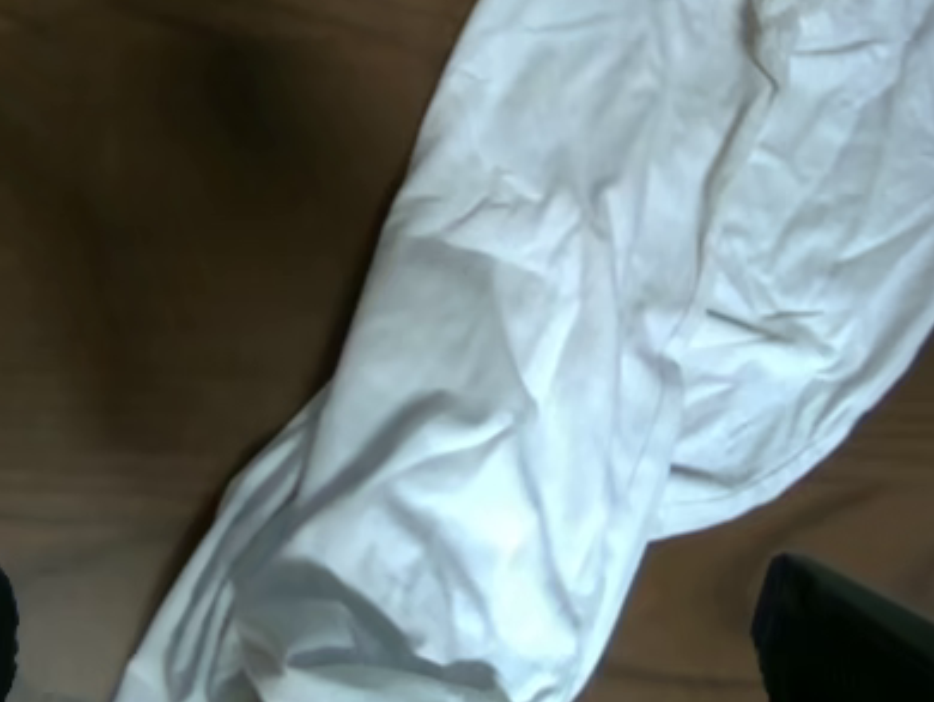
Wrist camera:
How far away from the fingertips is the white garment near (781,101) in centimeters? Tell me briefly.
About 36.4cm from the white garment near (781,101).

